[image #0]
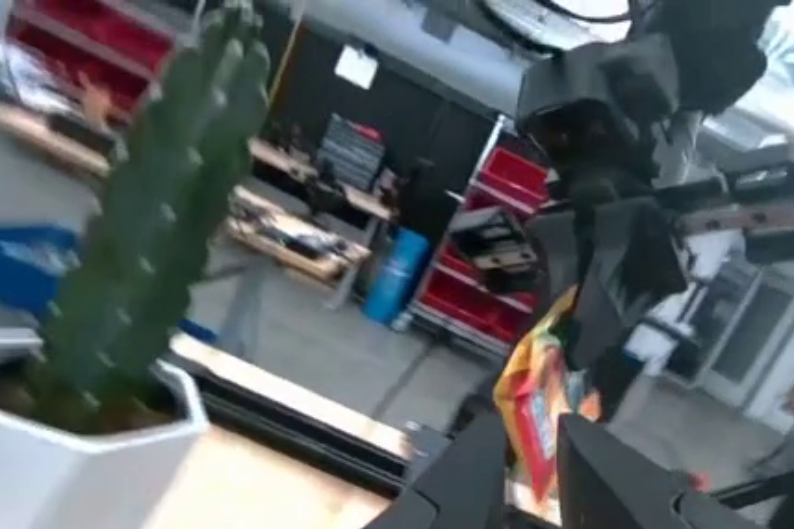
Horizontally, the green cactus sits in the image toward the left.
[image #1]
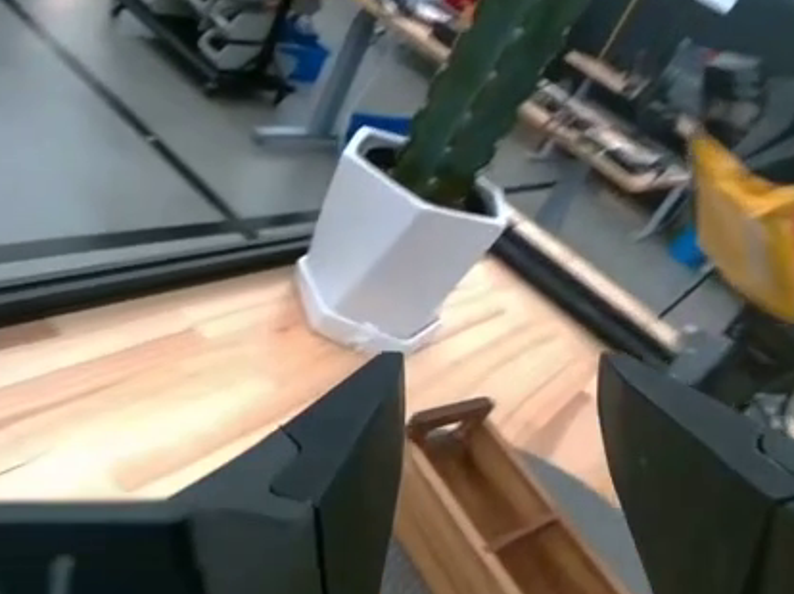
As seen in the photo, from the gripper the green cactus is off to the right.
